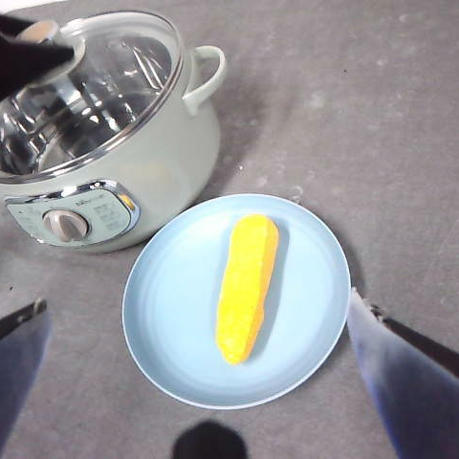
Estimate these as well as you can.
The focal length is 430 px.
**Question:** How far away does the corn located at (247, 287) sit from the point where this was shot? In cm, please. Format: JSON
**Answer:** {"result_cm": 35}

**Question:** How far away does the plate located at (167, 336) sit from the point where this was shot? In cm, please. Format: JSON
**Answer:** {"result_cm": 38}

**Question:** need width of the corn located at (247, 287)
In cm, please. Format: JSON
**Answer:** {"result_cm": 4}

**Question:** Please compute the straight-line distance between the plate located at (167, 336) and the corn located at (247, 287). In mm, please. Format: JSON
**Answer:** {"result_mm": 89}

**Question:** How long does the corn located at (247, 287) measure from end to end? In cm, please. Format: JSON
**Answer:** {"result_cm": 13}

